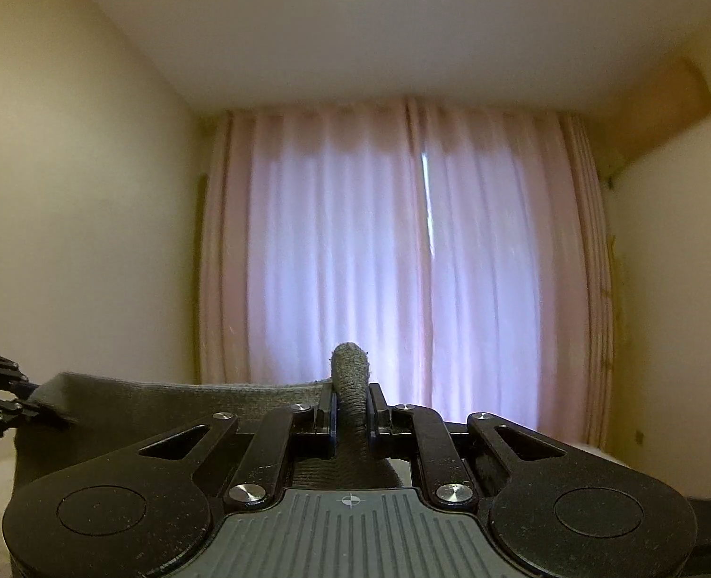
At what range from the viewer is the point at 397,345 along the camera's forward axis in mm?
2194

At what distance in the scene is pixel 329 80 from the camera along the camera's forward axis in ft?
7.489

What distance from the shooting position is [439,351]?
2.139 metres

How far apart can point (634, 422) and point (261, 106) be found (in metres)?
3.546

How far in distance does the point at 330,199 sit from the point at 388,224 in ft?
1.484

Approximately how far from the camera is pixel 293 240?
2428mm

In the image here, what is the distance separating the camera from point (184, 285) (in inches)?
91.61

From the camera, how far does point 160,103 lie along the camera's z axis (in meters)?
1.998

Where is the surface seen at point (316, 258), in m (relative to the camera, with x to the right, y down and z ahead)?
(-0.264, -0.202, 2.384)

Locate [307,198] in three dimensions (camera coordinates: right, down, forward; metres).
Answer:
(-0.335, -0.644, 2.476)

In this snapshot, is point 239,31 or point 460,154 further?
point 460,154

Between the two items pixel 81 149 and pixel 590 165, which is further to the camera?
pixel 590 165

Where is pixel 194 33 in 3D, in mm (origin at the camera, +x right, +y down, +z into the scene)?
(-1003, -1656, 1666)

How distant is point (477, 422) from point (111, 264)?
6.779 ft

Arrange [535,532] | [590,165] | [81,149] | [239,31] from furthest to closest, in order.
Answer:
[590,165], [239,31], [81,149], [535,532]

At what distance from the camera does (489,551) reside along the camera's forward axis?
0.041m

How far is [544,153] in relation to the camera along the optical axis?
2306 mm

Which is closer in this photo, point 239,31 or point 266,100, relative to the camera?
point 239,31

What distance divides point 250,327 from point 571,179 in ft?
8.454

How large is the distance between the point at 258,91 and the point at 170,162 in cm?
85.0

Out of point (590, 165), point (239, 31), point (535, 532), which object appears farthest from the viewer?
point (590, 165)

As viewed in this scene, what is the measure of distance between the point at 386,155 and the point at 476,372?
1.613m

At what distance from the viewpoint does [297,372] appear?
7.378 feet
